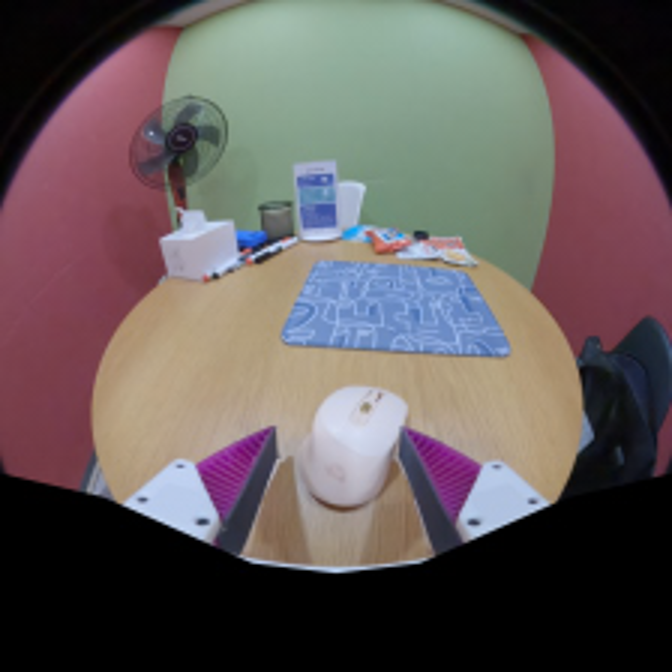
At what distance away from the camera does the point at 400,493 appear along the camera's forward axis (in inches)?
6.70

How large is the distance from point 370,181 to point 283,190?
1.513 ft

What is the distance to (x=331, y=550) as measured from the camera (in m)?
0.135

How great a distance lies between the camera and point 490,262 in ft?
4.568

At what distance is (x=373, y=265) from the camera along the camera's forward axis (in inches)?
19.16

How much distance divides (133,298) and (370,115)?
5.182 ft

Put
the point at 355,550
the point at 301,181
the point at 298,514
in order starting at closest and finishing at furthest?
1. the point at 355,550
2. the point at 298,514
3. the point at 301,181

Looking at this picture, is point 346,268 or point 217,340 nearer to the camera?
point 217,340

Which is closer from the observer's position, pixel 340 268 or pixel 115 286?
pixel 340 268

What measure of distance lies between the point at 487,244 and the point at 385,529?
1.621 meters

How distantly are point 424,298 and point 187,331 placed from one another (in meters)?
0.360

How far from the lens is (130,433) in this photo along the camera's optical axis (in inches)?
7.81

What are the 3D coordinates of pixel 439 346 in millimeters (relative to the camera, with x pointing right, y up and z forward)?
(125, -14, 301)

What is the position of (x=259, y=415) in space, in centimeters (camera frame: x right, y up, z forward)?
(-7.2, -7.6, 23.2)

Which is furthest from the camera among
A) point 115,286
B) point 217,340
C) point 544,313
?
point 115,286

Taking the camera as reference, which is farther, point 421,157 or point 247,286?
point 421,157

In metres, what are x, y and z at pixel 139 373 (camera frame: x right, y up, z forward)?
(-0.260, -0.051, 0.270)

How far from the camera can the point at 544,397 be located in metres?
0.226

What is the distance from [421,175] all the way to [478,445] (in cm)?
135.9

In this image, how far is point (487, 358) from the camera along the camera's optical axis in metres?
0.284

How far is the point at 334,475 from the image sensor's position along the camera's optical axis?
0.148 meters

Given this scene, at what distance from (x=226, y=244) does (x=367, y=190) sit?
996 mm

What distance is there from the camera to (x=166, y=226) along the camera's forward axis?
4.246 feet
